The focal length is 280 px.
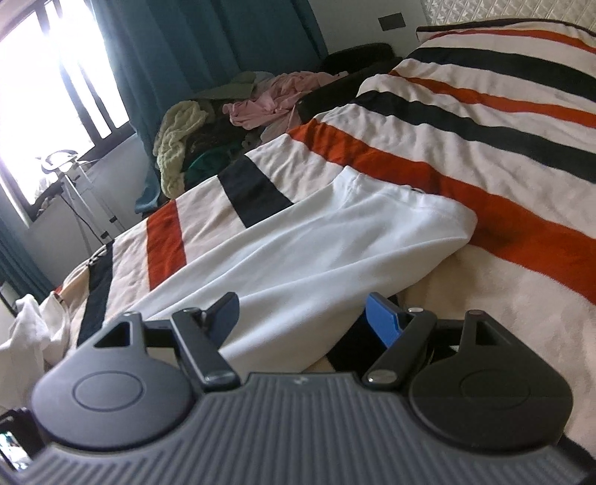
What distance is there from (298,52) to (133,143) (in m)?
1.25

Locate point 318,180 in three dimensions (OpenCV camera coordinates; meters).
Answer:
(0.024, -0.093, 0.489)

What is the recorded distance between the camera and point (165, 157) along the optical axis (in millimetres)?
1210

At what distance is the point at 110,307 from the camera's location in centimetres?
42.3

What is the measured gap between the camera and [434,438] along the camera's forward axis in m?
0.04

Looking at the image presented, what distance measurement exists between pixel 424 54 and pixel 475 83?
282 millimetres

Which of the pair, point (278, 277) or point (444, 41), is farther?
point (444, 41)

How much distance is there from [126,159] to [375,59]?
1615 millimetres

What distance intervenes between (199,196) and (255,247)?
0.959 feet

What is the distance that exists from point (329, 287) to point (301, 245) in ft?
0.36

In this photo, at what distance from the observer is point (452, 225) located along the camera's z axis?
0.865 ft

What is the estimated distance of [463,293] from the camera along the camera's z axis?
228 millimetres

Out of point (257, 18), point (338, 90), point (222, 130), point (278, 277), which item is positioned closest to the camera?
point (278, 277)

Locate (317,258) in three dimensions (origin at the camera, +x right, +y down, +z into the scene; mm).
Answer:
(15, 29, 324)

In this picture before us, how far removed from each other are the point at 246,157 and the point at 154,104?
1137 millimetres

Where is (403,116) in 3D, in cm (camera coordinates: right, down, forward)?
(21.6, -25.7, 55.1)

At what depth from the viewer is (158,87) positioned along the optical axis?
1293 mm

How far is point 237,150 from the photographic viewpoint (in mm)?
1251

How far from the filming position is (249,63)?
1532 millimetres

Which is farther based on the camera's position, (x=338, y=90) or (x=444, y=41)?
(x=338, y=90)

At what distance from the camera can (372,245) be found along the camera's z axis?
315mm

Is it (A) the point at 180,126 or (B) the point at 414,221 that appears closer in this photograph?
(B) the point at 414,221

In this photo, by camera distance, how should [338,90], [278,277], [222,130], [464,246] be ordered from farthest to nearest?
[222,130] > [338,90] > [278,277] > [464,246]
